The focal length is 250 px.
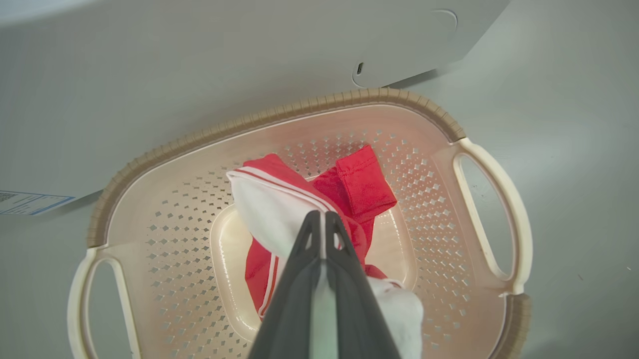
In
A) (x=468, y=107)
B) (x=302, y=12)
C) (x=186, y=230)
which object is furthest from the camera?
(x=468, y=107)

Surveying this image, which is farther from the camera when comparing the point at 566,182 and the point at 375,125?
the point at 566,182

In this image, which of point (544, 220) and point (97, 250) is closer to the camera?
point (97, 250)

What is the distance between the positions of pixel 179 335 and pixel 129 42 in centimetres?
22.5

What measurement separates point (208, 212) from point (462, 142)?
0.819 ft

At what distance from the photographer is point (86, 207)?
29.9cm

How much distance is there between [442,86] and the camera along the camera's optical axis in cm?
32.9

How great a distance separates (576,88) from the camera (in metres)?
0.33

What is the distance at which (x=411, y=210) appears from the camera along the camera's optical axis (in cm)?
24.5

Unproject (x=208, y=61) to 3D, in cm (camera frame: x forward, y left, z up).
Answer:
(15.7, 7.2, 7.6)

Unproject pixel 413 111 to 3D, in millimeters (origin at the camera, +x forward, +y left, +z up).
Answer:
(175, -69, 47)

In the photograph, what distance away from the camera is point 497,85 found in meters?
0.33

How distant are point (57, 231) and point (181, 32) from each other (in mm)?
342

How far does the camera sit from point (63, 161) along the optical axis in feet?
0.66

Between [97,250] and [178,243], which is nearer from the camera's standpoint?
[97,250]

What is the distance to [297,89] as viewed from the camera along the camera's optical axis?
0.23 metres

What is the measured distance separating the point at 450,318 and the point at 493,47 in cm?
37.2

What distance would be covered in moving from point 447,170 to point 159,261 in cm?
25.1

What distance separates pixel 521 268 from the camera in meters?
0.14

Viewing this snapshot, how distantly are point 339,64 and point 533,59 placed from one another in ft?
1.08

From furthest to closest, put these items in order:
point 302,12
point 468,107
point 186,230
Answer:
point 468,107, point 186,230, point 302,12

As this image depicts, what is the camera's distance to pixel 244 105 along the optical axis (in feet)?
0.74

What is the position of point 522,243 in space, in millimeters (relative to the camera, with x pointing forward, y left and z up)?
(138, -119, -39)
